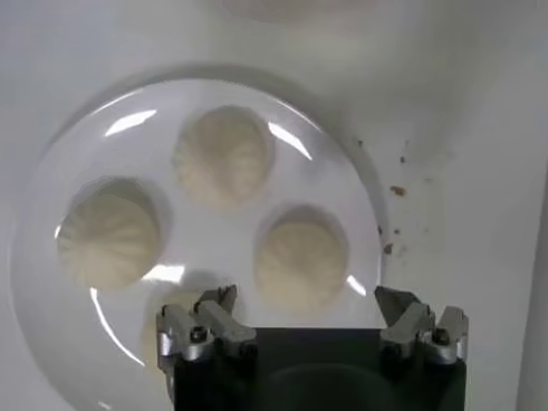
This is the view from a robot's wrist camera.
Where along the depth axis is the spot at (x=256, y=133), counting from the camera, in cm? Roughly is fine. I'd say 33 cm.
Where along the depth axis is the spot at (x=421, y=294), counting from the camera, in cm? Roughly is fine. I'd say 36 cm.
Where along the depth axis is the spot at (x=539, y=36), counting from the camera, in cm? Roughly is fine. I'd say 34 cm.
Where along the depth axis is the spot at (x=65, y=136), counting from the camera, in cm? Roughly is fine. I'd say 32 cm.
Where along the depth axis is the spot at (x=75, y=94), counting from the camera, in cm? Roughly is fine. I'd say 34 cm.
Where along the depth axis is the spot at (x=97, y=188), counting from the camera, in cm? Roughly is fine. I'd say 33 cm.
